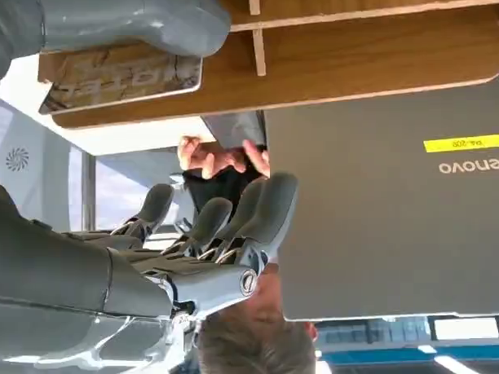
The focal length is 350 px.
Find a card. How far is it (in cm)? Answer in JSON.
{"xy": [120, 77], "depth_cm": 11.8}
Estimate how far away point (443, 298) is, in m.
0.27
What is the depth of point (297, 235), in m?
0.31
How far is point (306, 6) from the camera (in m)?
0.12
